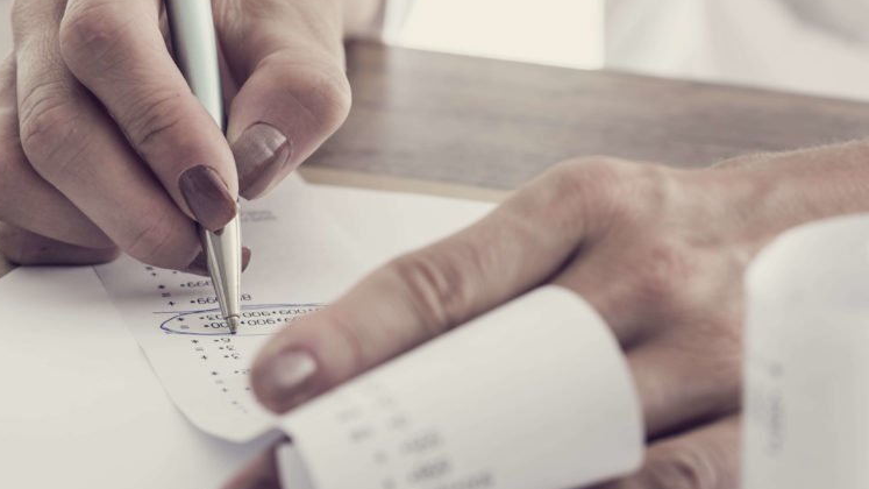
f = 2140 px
Guess how far the white receipt paper at (407, 406) is from the lens. [cm]
38.6 centimetres

If I'm looking through this camera, how far away is the point at (826, 451) (cm)?
36.7 centimetres

How far off is the point at (617, 443) from whoever took this picture (cm)?
39.1 centimetres

